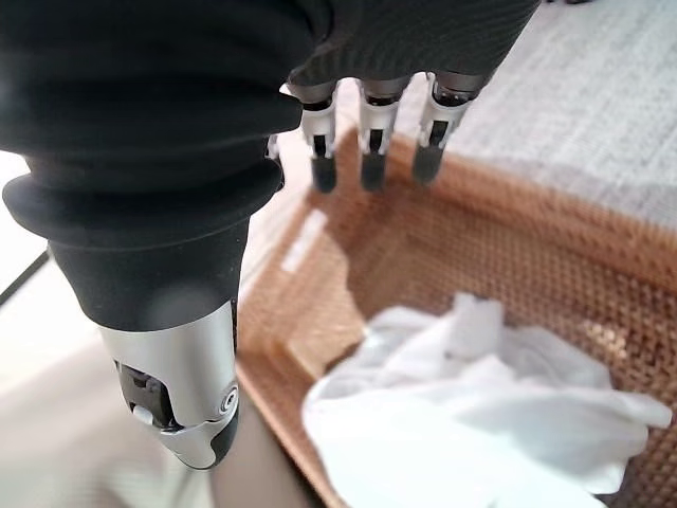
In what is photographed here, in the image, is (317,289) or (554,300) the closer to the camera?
(554,300)

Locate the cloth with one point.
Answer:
(476, 402)

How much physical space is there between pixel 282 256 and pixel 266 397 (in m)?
0.14

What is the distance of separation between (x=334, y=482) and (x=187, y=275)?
0.26 m

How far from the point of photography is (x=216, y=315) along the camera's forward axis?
2.72 inches

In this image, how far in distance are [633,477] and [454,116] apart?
0.841 ft

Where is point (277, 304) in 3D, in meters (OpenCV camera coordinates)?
(-0.051, 0.041, 0.377)

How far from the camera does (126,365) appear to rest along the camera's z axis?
70mm

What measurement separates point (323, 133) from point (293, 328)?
277 millimetres

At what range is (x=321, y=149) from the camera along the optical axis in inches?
6.53

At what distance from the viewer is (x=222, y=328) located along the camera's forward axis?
0.07 metres

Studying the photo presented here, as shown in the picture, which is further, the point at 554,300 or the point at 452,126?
the point at 554,300

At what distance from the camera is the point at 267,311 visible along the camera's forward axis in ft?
1.23

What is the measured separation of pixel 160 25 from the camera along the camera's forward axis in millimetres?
38

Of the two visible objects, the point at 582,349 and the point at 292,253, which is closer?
the point at 582,349

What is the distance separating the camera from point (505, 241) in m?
0.29

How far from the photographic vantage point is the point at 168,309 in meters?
0.06

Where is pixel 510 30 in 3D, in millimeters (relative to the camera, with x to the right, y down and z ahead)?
(40, -51, 72)
